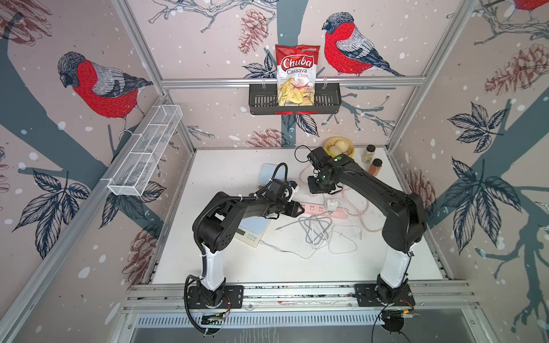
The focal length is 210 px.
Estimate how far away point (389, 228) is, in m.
0.503
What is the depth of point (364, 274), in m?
0.805
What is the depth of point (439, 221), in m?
0.909
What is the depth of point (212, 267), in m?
0.577
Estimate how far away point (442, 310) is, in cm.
75.7
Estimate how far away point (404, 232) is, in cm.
48.6
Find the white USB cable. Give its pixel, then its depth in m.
(329, 242), 0.871 m
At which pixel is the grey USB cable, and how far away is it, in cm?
(319, 225), 92.0 cm
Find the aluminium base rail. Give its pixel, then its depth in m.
(429, 294), 0.761 m
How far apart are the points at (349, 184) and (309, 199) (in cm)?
42.9
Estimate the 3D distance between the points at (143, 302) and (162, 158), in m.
0.588
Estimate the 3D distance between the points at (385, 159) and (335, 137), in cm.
30.5
